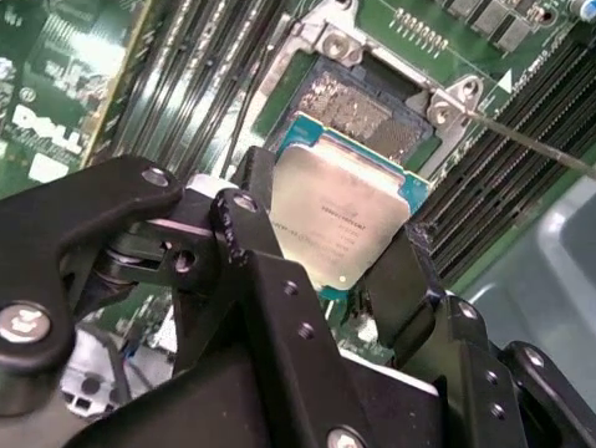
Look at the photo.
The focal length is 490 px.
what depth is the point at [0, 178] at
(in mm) 202 mm
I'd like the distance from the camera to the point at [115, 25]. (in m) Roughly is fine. 0.17 m
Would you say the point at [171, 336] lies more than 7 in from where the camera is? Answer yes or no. Yes
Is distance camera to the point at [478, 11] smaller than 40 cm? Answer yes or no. Yes
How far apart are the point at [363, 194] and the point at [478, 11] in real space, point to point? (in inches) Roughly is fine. 3 in
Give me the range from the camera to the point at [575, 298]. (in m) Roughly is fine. 0.18 m
